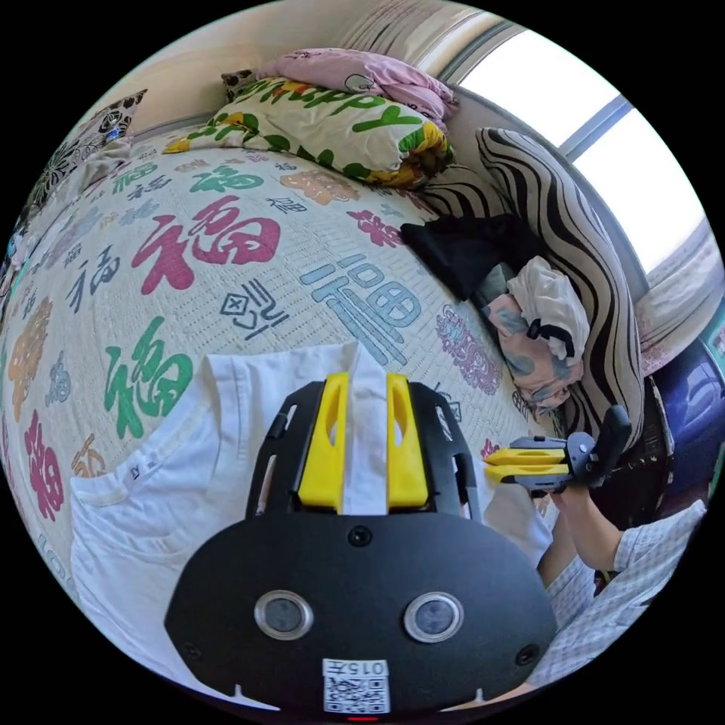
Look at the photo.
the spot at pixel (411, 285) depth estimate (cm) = 33.8
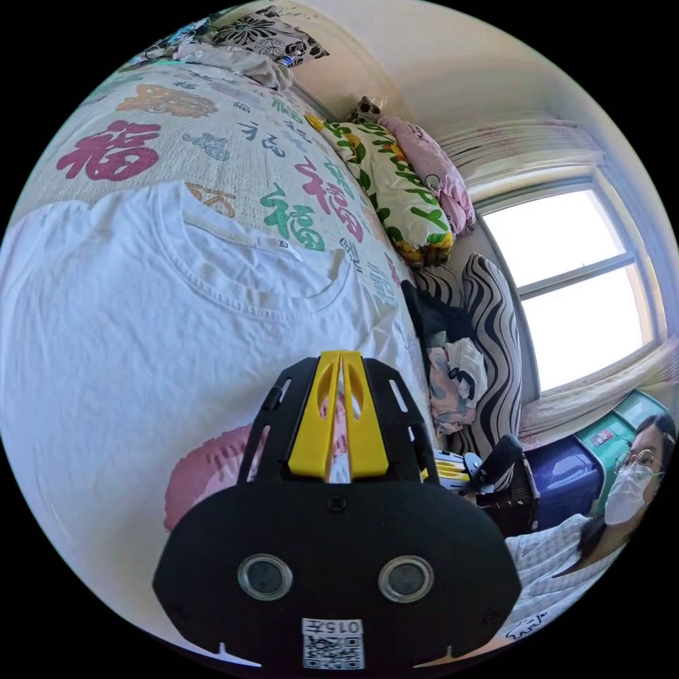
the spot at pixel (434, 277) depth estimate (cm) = 92.4
